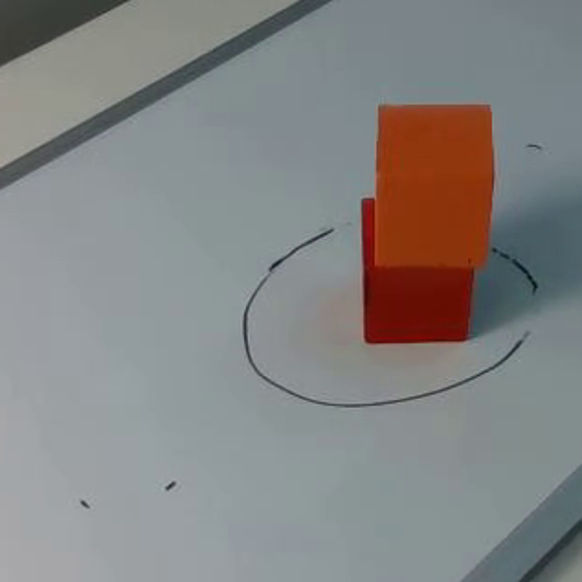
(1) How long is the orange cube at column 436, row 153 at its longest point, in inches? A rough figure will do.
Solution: I'd say 3 inches.
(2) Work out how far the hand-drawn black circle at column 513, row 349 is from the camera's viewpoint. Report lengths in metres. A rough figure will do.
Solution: I'd estimate 0.53 metres.
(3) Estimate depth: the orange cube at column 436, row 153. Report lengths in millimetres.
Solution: The orange cube at column 436, row 153 sits about 466 millimetres away.
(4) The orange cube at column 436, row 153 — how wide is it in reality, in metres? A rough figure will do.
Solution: About 0.05 metres.
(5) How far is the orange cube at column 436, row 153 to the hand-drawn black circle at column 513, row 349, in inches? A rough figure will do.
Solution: I'd say 4 inches.
